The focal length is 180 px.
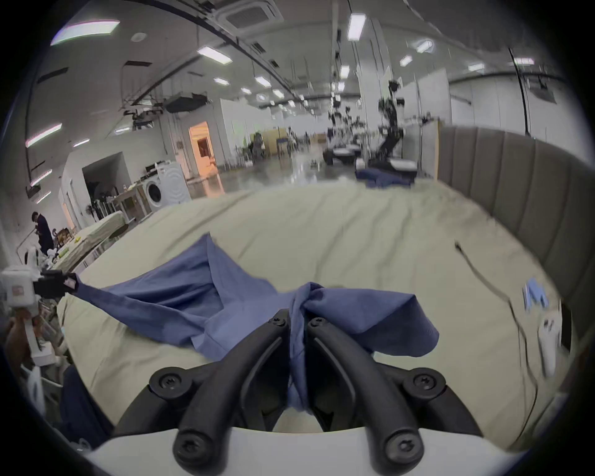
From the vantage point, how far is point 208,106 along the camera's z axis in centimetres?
533.9

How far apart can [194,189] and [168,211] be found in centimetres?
412.4

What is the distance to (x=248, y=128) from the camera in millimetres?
6331

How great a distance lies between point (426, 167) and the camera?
2457mm

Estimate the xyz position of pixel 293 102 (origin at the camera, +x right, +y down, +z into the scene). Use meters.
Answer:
(-0.172, -5.654, 5.944)

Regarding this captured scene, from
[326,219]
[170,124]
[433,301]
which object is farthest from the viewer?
[170,124]

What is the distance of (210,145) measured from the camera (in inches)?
244.42

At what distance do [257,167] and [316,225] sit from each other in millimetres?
5701

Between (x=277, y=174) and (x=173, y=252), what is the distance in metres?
3.72

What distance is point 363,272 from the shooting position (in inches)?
12.99

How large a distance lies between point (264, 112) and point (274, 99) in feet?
2.30

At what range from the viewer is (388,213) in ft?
1.72

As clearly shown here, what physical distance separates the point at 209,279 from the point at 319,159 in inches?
182.95

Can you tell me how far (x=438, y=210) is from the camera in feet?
1.61

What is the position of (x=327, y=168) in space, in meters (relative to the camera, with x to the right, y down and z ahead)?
(0.677, -1.567, 3.713)

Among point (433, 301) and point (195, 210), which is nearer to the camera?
point (433, 301)

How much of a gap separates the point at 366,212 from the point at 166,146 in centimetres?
893.1

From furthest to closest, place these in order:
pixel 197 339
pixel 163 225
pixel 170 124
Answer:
pixel 170 124 > pixel 163 225 > pixel 197 339

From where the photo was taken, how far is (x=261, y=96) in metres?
5.77

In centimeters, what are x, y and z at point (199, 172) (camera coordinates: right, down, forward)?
(-436.3, -293.8, 672.9)

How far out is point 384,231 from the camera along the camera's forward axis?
43.7 cm

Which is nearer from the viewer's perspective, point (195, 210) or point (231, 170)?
point (195, 210)

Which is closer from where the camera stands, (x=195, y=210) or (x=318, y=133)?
(x=195, y=210)
